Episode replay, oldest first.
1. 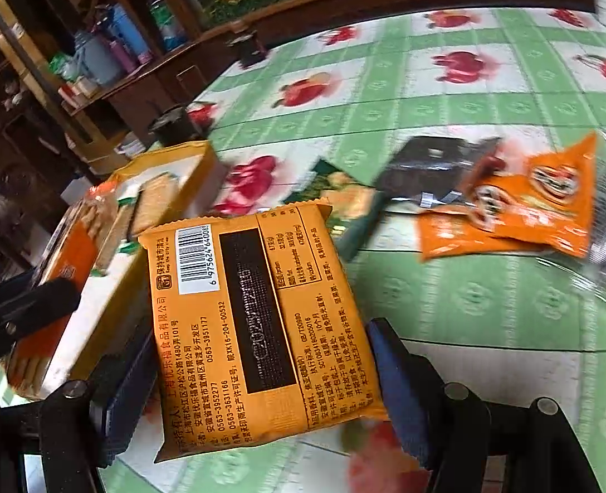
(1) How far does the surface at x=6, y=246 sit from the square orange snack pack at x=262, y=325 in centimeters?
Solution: 99.5
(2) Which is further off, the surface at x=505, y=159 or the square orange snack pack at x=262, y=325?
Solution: surface at x=505, y=159
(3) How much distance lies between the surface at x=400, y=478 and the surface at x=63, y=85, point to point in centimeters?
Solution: 227.2
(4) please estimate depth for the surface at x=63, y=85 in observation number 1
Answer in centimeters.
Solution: 150.4
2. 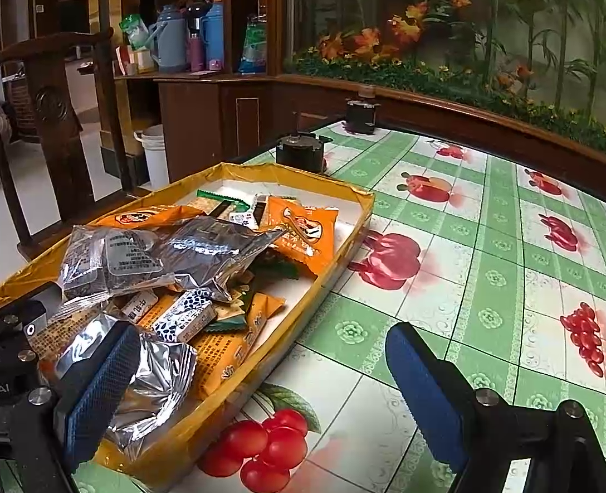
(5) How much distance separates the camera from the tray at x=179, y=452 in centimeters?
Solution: 11.9
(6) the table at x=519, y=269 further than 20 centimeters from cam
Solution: Yep.
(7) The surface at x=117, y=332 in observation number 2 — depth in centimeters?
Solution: 9.6
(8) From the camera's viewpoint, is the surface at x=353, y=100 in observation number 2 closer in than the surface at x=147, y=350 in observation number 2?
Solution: Nope.
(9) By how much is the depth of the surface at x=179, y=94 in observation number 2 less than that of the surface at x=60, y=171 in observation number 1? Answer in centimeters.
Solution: 143.3
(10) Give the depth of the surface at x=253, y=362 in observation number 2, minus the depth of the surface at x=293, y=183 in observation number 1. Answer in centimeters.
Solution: -14.8
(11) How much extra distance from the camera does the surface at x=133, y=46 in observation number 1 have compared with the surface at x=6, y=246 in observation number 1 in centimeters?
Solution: 64.2
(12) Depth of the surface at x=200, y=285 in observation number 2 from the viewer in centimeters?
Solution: 19.0
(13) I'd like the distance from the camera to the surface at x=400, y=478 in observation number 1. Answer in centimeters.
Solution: 13.2
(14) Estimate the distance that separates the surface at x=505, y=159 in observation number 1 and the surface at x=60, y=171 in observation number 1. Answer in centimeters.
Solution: 386.3
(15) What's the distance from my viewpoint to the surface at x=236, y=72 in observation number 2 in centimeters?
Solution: 146.3
